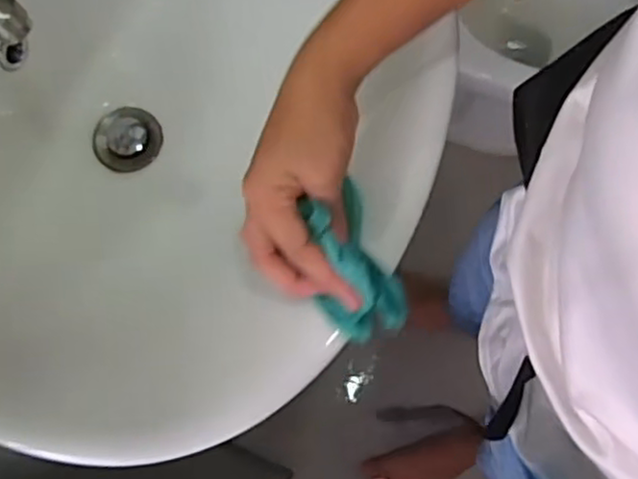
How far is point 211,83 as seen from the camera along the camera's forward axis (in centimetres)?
62.9

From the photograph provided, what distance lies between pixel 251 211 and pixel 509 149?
42.00 inches

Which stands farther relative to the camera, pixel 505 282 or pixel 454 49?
pixel 454 49

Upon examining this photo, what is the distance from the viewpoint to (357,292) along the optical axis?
1.390 feet

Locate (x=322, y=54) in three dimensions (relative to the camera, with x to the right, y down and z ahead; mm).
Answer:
(3, -110, 407)

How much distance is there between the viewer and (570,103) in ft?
1.224

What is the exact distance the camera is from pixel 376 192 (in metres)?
0.479

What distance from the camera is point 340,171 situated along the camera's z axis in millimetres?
422

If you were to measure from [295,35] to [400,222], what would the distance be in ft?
0.783

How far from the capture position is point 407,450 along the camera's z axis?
1203 millimetres

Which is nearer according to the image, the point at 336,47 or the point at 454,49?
the point at 336,47

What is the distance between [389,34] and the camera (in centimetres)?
40.6

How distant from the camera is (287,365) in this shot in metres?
0.446

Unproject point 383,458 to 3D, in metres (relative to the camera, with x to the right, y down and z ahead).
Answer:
(0.117, 0.384, 1.198)

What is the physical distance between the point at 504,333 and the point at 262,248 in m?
0.164

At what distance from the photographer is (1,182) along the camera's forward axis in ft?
1.878

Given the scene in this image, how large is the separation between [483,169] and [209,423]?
1086 millimetres

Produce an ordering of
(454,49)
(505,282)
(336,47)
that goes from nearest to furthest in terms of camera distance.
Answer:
(336,47)
(505,282)
(454,49)

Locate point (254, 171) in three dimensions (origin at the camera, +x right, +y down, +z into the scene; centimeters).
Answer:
(-3.9, -4.2, 42.3)

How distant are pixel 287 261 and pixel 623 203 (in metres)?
0.227

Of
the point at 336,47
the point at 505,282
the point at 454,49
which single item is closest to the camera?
the point at 336,47

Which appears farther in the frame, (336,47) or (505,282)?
(505,282)
